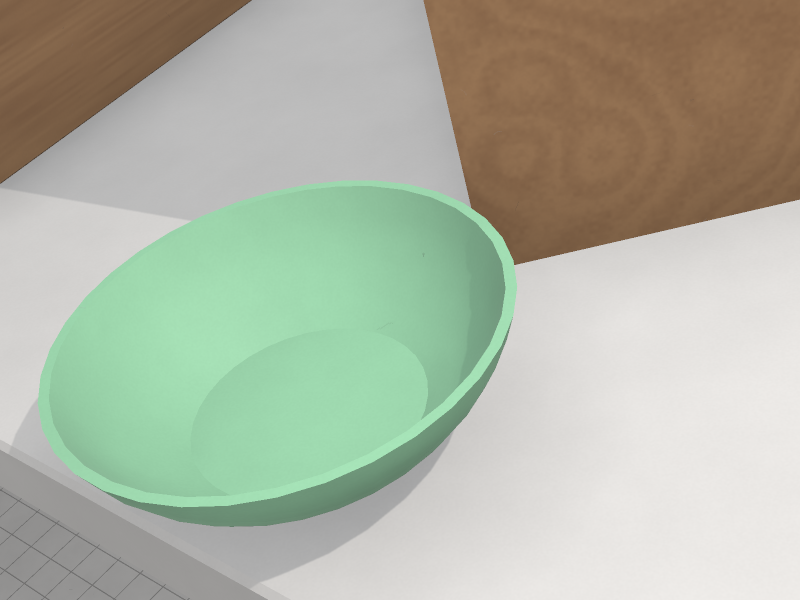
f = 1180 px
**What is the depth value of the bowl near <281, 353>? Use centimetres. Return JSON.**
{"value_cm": 35.3}

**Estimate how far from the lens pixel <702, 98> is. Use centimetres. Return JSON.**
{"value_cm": 33.7}

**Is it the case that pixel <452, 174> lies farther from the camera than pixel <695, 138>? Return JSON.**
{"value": true}

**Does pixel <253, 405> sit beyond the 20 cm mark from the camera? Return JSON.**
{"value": true}

